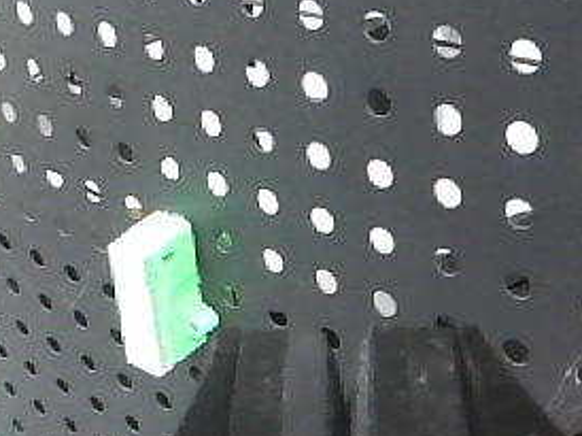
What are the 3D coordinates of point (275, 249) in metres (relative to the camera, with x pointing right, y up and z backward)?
(-0.004, -0.008, -0.253)

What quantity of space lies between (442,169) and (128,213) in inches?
4.17

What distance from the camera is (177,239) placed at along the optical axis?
258mm

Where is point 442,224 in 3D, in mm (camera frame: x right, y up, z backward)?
(31, -1, -218)

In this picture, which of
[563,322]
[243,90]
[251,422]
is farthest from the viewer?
[243,90]

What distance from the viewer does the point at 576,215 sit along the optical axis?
196 millimetres

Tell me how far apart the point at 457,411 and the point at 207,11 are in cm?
15.6

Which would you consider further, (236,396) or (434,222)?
(434,222)

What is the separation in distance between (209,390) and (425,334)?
0.023 meters

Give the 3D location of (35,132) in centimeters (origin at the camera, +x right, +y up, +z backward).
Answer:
(-7.2, 2.4, -30.1)

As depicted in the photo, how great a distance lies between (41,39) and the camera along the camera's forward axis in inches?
10.98

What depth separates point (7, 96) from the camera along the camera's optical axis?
30.1 cm

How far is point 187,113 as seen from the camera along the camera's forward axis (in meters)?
0.255

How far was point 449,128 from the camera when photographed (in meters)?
0.207

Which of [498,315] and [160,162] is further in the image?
[160,162]

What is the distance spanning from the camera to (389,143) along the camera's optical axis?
21.7 cm

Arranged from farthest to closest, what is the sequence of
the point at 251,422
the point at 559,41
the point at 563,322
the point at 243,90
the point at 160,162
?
the point at 160,162, the point at 243,90, the point at 563,322, the point at 559,41, the point at 251,422

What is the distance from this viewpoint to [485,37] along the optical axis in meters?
0.191

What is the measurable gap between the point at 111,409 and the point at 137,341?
2.99 inches

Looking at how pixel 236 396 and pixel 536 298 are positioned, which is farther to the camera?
pixel 536 298

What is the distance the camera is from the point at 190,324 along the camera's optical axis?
0.876ft

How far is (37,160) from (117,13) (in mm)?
69

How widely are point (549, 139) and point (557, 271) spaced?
2.7 centimetres
